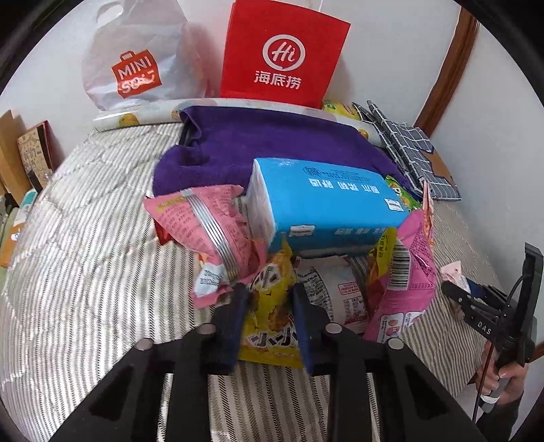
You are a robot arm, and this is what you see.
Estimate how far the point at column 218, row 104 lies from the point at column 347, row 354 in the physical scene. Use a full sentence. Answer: The point at column 347, row 354 and the point at column 218, row 104 are 385 mm apart.
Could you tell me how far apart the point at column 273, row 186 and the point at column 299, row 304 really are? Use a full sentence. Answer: The point at column 273, row 186 and the point at column 299, row 304 sit about 92 mm from each other.
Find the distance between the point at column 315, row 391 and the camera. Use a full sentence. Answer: The distance between the lens and the point at column 315, row 391 is 119 mm.
